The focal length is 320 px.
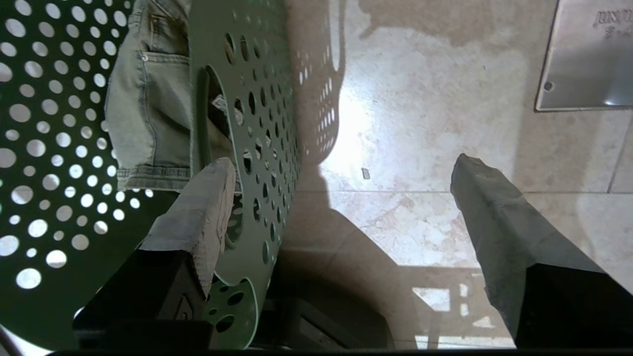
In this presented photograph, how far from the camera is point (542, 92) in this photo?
0.430 metres

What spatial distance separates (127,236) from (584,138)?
65.6cm

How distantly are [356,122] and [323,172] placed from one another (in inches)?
3.94

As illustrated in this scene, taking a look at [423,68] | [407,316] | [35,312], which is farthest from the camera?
[407,316]

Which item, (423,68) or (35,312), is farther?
(423,68)

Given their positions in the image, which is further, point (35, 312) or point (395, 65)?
point (395, 65)

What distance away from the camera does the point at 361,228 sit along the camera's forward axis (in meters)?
0.558

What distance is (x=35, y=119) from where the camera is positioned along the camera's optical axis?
0.333 metres

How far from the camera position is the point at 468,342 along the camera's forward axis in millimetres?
614

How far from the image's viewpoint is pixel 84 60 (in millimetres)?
382

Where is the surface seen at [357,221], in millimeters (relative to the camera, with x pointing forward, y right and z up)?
(553, 69, -74)

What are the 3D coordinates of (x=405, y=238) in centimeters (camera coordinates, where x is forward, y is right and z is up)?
(55.0, 15.1, -10.2)

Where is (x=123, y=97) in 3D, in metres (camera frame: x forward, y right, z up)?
(0.384, -0.237, 0.099)

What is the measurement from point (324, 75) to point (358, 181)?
0.175 m

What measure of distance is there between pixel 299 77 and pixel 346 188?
0.192 metres

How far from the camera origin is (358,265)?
1.932 ft

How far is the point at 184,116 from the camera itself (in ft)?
1.288

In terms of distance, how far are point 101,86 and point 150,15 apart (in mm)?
116

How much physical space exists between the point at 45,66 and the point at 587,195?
723 millimetres

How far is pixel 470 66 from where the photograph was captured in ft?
1.432

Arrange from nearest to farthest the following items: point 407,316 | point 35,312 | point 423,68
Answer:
point 35,312 → point 423,68 → point 407,316

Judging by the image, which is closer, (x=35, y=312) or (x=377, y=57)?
(x=35, y=312)

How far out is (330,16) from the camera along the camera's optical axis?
435mm
